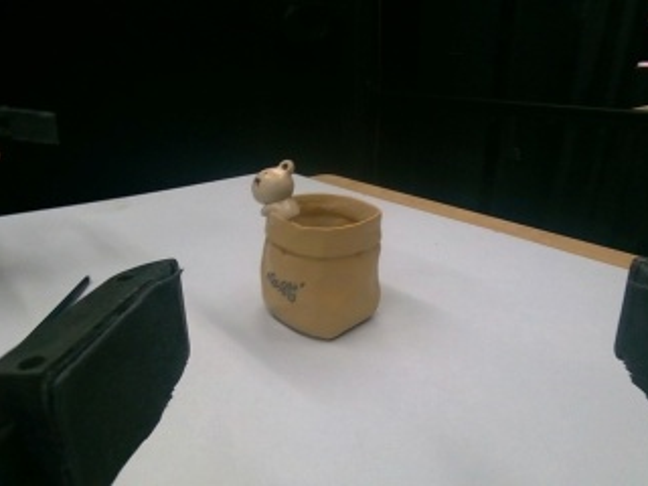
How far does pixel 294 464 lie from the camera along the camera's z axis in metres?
0.20

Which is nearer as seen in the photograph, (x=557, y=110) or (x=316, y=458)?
(x=316, y=458)

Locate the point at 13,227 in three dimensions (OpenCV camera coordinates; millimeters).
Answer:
(-329, -16, 494)

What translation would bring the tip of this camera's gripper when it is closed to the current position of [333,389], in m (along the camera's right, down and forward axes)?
(-0.013, 0.075, 0.134)

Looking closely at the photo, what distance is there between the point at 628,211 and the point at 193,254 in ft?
6.47

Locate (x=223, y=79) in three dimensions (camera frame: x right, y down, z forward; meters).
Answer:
(-0.266, -0.438, 1.203)

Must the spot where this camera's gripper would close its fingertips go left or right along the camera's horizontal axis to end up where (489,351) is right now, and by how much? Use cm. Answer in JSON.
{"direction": "right", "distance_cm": 8.7}

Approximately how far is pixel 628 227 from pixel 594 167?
0.30 metres

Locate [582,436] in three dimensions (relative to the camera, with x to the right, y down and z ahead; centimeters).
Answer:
(12.8, 9.6, 20.6)

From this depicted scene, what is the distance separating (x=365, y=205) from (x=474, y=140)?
4.578ft

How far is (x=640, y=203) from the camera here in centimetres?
174.0

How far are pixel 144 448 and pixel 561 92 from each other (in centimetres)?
206.4

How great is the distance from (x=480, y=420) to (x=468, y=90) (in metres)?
1.48

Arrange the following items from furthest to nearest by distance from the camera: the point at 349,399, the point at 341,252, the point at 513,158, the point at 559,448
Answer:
the point at 513,158 → the point at 341,252 → the point at 349,399 → the point at 559,448

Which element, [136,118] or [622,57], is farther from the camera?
[622,57]

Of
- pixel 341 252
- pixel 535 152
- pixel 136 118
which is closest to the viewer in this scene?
pixel 341 252

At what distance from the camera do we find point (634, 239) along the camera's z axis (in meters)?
1.79

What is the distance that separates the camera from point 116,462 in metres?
0.07

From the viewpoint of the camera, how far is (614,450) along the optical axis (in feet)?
0.65

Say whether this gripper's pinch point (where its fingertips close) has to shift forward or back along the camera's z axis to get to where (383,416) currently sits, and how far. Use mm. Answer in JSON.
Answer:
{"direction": "forward", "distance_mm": 114}

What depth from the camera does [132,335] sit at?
7.2 cm

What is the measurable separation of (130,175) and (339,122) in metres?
0.78

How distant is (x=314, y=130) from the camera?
1.51 m

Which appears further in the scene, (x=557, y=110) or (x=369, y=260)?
(x=557, y=110)

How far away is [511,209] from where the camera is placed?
1724 millimetres

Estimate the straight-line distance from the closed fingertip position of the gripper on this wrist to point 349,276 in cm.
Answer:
16.4

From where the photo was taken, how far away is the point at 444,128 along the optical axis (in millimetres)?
1581
